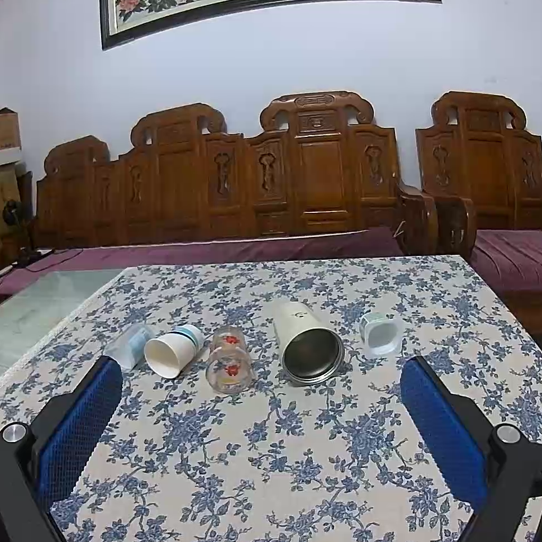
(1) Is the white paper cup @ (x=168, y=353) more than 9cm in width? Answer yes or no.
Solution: no
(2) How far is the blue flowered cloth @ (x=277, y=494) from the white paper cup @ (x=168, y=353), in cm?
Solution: around 27.6cm
